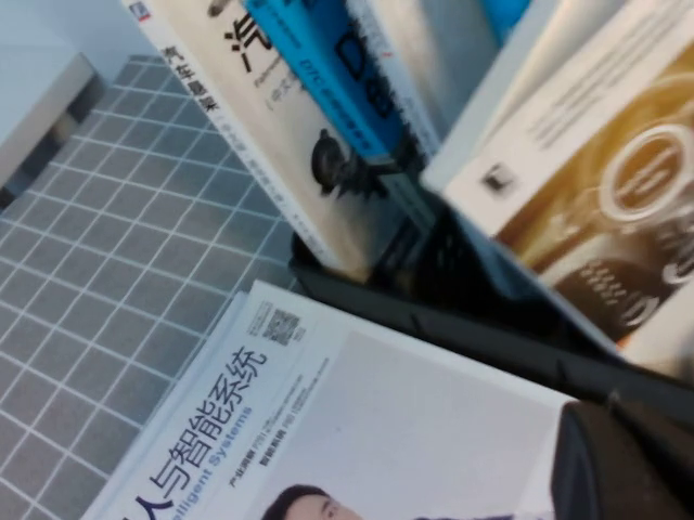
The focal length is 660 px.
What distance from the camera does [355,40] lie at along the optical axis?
0.338 metres

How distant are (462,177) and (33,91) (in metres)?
0.715

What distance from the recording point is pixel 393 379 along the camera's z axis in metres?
0.384

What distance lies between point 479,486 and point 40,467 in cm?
33.9

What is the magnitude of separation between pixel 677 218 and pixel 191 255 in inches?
16.19

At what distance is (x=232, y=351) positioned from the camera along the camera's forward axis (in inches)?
17.27

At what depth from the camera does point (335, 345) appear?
41.0 centimetres

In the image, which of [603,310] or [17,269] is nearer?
[603,310]

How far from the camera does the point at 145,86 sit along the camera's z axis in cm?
74.1

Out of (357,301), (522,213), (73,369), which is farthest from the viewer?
(73,369)

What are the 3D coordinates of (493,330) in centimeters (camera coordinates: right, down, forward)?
(7.6, 2.9, 33.7)

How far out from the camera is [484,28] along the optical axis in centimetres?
28.4

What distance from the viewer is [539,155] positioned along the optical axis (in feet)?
0.757

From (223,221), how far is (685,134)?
417mm

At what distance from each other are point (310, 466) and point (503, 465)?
0.107m

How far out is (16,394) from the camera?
21.37 inches

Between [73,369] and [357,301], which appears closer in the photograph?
[357,301]

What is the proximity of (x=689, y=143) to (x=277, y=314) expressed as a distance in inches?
10.57

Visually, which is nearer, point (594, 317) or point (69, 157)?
point (594, 317)

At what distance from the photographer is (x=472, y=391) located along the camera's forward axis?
0.364 metres

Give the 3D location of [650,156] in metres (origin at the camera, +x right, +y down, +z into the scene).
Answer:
(0.114, -0.044, 0.248)

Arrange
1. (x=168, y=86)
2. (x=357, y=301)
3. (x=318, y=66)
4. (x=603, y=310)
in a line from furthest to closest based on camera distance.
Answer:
1. (x=168, y=86)
2. (x=357, y=301)
3. (x=318, y=66)
4. (x=603, y=310)

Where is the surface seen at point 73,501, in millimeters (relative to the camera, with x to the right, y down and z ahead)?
(-193, 162, 472)
